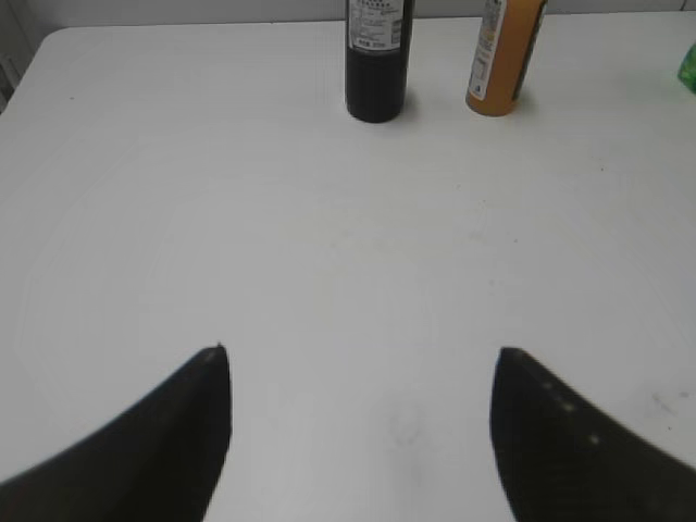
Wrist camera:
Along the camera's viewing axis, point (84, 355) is three hundred fifty-one millimetres out.
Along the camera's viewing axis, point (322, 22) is six hundred forty-two millimetres out.
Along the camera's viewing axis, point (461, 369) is three hundred forty-three millimetres out.
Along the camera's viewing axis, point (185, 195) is four hundred fifty millimetres out.
